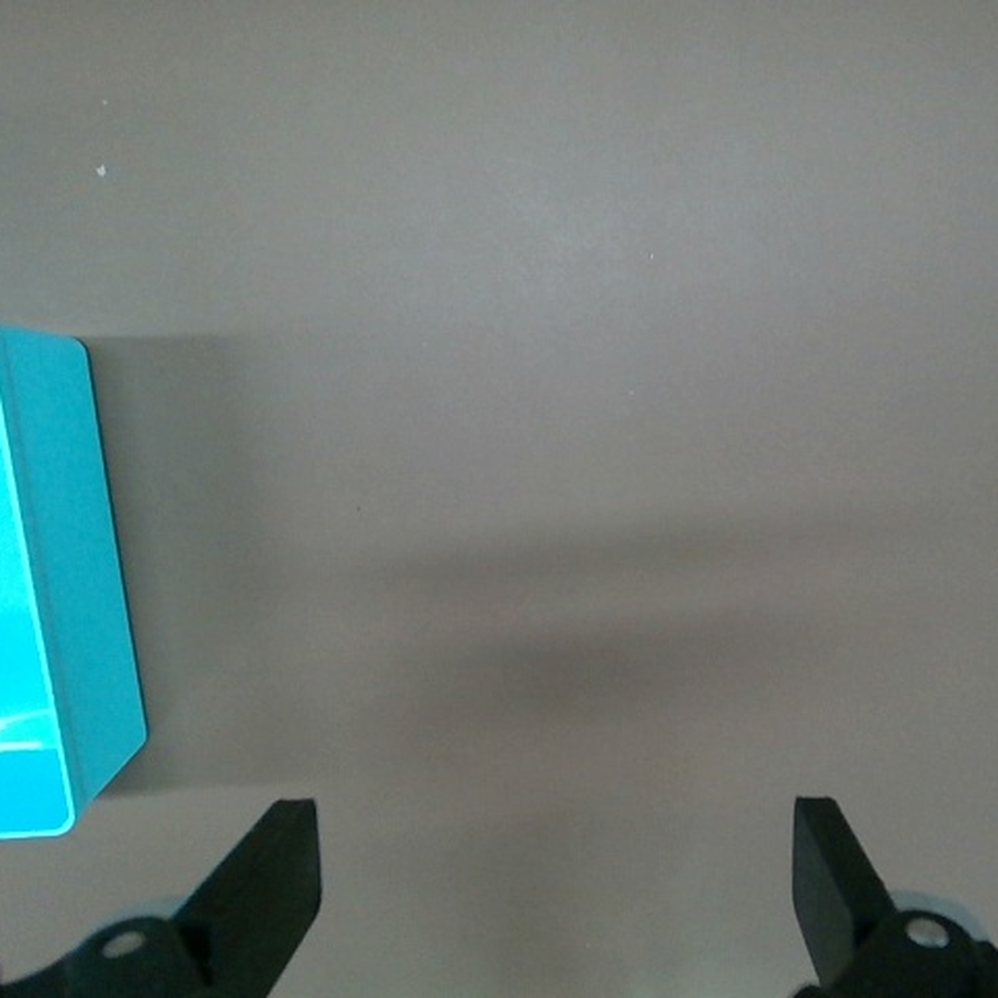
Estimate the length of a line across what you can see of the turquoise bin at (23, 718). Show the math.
Actual size ≈ 31.6 cm
Edges: (41, 335), (41, 834)
Size in pixels = 834 - 335 = 499 px
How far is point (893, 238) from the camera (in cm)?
52.8
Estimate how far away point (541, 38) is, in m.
0.503
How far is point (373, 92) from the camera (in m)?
0.508
